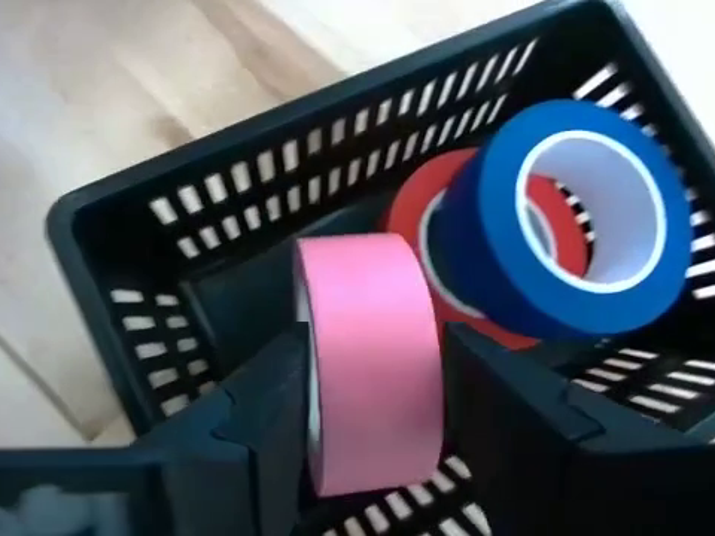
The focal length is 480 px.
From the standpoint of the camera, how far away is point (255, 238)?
15.2cm

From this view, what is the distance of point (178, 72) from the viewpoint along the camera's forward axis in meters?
0.168

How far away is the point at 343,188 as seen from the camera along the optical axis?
0.152 metres

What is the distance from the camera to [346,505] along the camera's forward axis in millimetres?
129

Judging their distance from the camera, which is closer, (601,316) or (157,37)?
(601,316)

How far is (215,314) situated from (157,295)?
0.027 m

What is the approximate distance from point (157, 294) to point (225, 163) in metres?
0.043

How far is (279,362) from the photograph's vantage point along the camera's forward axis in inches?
3.31

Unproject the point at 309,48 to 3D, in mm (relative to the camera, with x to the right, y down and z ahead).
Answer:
(-18, -81, 178)

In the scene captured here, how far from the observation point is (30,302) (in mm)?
145

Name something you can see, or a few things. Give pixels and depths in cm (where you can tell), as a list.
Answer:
- black mesh plastic bin [166,224]
- red tape roll [422,221]: 14.0 cm

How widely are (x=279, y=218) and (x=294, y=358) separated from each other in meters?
0.070

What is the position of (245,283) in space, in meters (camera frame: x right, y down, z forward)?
(-0.036, 0.005, 0.156)

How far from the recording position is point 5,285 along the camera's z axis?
0.145 m

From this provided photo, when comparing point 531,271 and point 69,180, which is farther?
point 69,180

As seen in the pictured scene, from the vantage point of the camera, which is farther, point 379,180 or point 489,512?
point 379,180

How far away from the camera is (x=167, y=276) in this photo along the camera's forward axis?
0.142 m

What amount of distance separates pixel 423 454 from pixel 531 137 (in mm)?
80
